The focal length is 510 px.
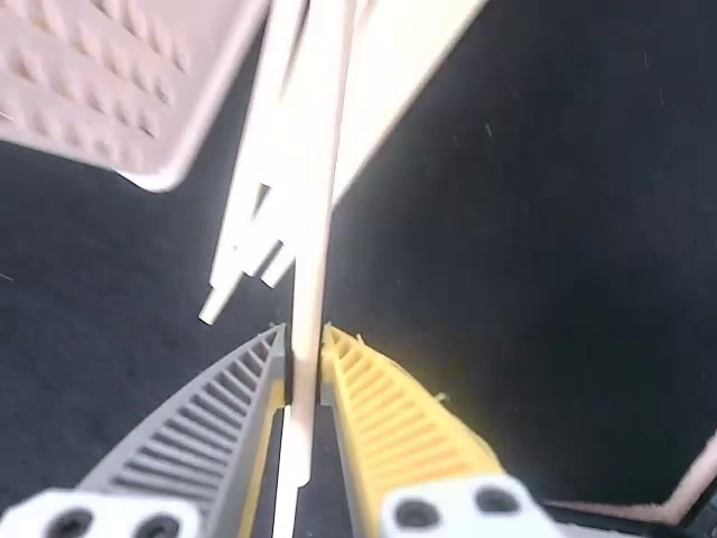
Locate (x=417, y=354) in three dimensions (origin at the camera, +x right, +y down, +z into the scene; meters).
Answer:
(0.032, 0.040, 0.225)

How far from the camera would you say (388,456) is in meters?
0.089

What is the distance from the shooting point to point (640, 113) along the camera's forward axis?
0.206m

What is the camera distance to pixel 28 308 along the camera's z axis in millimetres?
286

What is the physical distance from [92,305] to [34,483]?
10.3 centimetres

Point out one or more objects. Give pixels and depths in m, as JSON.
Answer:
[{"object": "basket", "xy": [102, 79], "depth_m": 0.178}]

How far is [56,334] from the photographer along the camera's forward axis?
0.916 feet

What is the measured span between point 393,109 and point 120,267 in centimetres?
16.2

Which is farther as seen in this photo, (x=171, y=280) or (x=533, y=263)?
(x=171, y=280)

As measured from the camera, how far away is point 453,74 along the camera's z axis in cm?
22.9

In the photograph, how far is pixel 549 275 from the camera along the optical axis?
0.212m

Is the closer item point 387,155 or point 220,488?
point 220,488

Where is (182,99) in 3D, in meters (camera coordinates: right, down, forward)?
(-0.069, -0.070, 0.217)

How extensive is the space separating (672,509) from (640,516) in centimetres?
1.2

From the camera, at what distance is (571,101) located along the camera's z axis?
0.701 feet

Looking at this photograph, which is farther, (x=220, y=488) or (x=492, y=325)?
(x=492, y=325)

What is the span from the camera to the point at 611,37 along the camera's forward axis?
0.693 ft

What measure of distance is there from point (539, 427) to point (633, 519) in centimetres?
4.9
